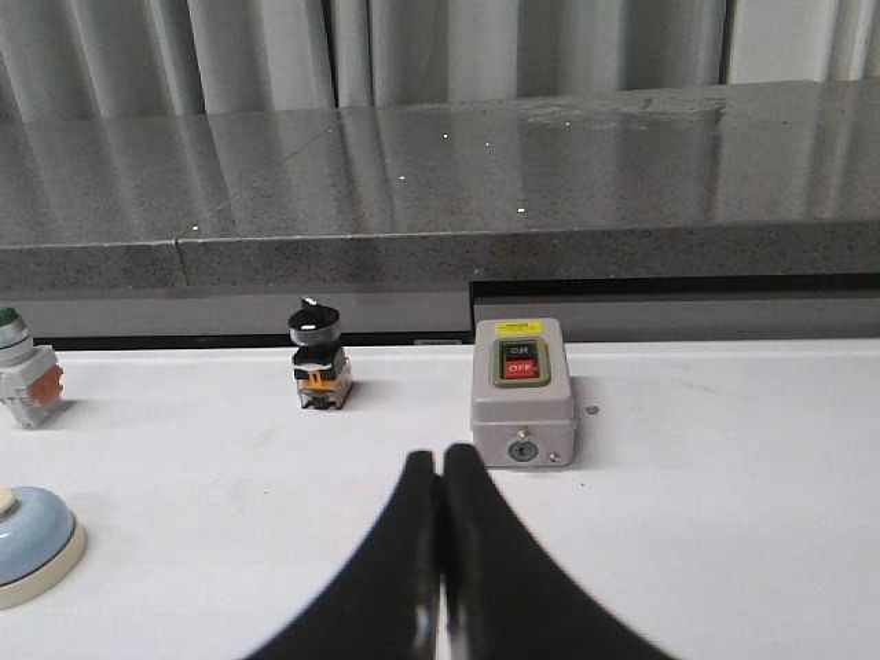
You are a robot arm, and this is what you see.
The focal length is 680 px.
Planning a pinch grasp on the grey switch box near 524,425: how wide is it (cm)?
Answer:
5.5 centimetres
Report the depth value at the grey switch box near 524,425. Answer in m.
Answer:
0.379 metres
